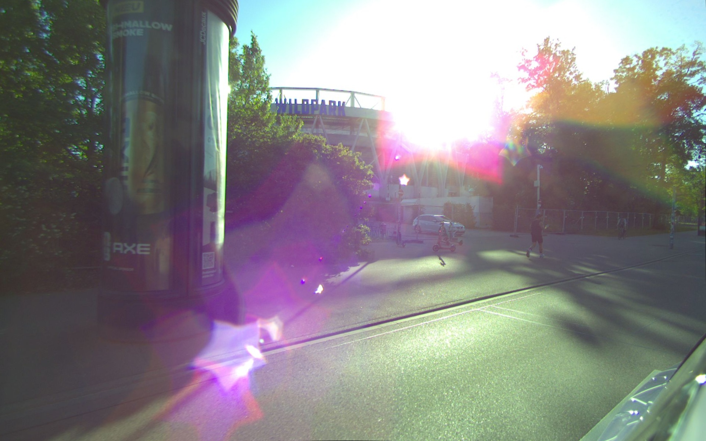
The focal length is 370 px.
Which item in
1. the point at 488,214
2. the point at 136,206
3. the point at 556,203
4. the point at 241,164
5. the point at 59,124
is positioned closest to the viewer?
the point at 136,206

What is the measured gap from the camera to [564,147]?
36.1m

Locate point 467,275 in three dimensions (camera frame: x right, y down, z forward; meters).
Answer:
(3.02, 1.44, 9.27)

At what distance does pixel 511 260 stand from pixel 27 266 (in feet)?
42.0

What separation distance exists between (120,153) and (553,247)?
18.6 m

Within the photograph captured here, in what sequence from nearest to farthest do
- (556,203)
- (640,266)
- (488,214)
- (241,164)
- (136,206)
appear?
(136,206), (241,164), (640,266), (556,203), (488,214)

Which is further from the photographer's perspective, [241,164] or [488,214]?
[488,214]

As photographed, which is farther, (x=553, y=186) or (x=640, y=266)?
(x=553, y=186)

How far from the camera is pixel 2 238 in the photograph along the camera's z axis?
652 centimetres

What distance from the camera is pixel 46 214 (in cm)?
697

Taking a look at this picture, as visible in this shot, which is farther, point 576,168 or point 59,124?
point 576,168

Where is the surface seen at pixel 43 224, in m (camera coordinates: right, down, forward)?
(-5.50, 0.15, 6.59)

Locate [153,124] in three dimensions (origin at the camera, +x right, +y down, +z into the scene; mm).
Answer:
(-2309, -1052, 4318)

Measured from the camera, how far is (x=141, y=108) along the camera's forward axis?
4.27m

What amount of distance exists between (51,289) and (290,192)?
18.6 feet

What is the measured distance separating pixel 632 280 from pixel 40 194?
13.3 meters

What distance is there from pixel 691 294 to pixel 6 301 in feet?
41.6

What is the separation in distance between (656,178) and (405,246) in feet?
176

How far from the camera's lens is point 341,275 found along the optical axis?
8876 millimetres

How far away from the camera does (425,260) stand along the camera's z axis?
11964 millimetres

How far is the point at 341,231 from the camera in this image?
11797 mm

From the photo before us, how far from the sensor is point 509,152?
4378 centimetres

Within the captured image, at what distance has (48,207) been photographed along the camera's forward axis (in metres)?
7.14
